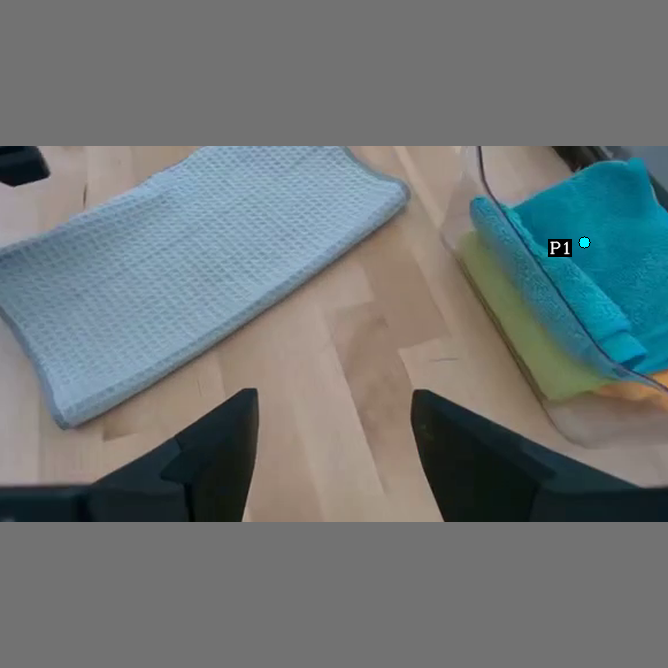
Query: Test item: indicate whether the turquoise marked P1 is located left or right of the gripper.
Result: right
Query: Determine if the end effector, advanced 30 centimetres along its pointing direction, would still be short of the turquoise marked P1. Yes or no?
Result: no
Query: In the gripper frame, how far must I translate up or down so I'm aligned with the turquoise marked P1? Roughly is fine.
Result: up: 3 centimetres
